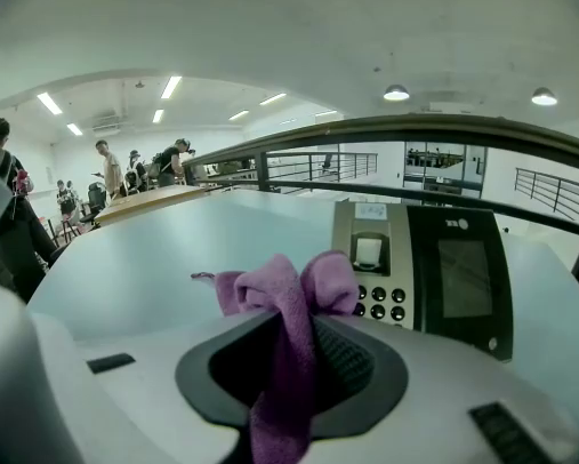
What's the camera depth reading for the spot at [401, 214]?
Answer:
12.5 centimeters
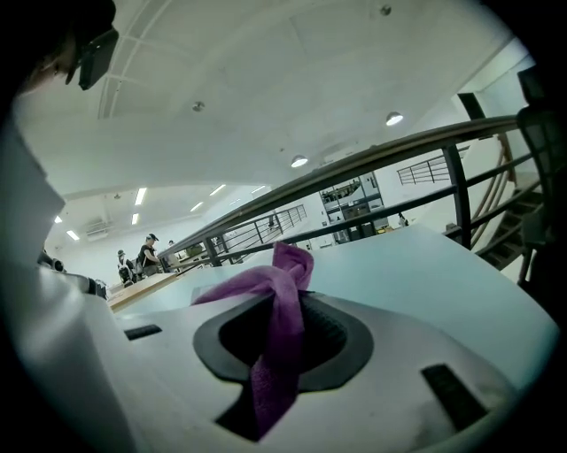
What's the camera depth reading for the black railing located at [372, 160]?
Answer:
38.4 centimeters
